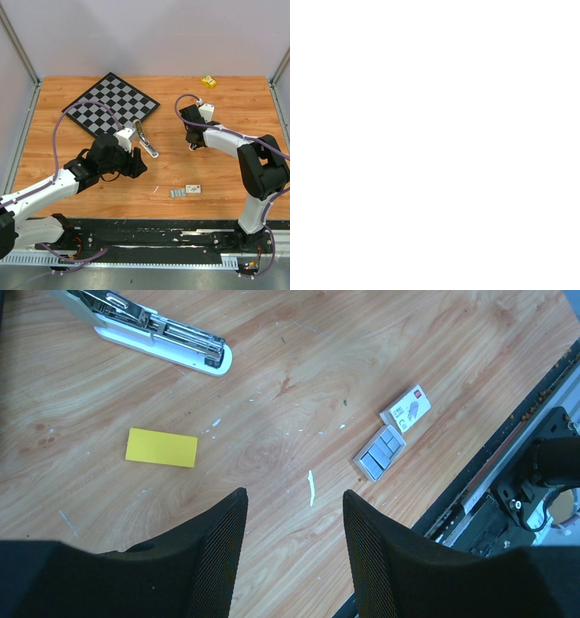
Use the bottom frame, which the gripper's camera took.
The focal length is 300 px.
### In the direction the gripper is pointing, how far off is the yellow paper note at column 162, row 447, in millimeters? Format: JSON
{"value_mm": 69}

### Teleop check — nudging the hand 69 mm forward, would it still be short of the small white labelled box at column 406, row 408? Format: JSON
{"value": true}

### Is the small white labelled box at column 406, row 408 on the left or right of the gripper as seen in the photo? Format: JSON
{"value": "right"}

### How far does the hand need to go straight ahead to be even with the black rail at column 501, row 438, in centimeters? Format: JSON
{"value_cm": 20.2}

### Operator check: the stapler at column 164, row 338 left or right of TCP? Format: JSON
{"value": "left"}

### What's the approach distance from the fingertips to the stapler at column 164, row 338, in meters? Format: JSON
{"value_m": 0.132}

